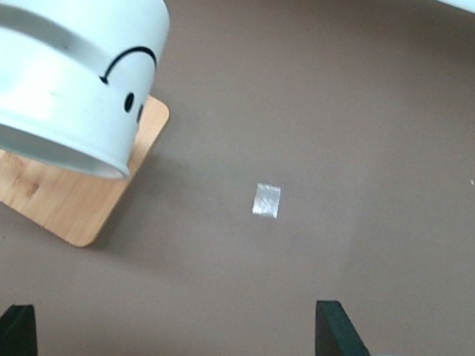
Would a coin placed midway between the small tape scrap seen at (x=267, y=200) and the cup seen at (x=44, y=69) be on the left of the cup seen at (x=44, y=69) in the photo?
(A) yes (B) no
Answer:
B
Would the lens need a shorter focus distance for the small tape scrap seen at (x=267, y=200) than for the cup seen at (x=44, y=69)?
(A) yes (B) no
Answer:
B
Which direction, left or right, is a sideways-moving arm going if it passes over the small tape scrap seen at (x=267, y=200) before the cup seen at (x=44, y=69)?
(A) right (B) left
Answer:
B
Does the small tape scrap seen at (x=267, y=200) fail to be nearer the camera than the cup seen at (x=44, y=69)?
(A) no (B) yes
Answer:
B
